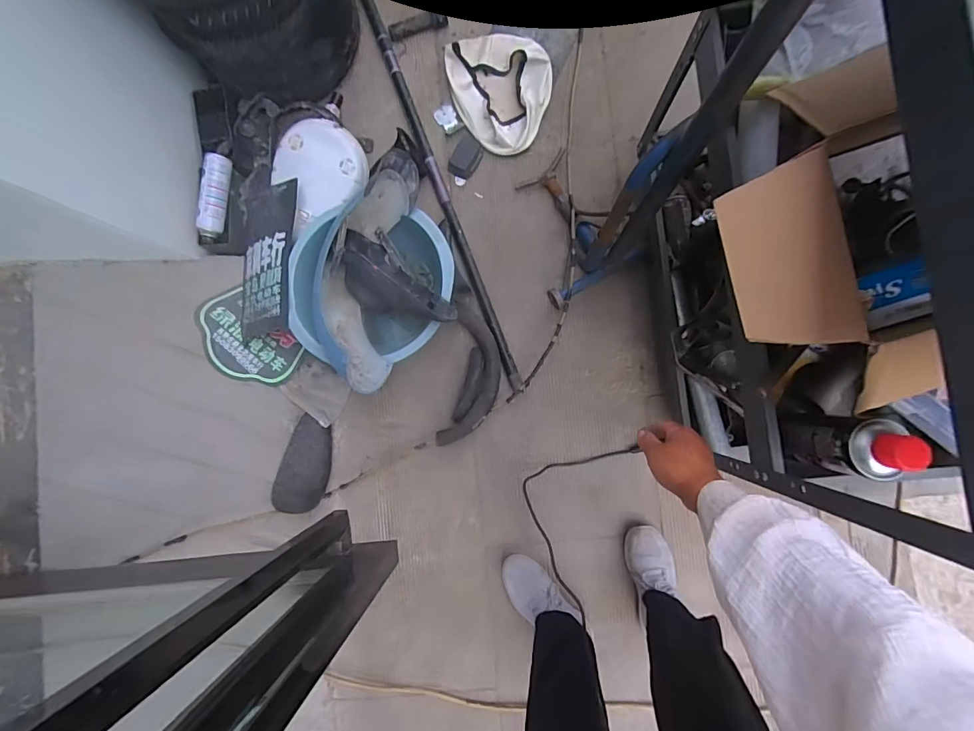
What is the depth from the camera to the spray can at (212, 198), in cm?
96.8
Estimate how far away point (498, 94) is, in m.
1.014
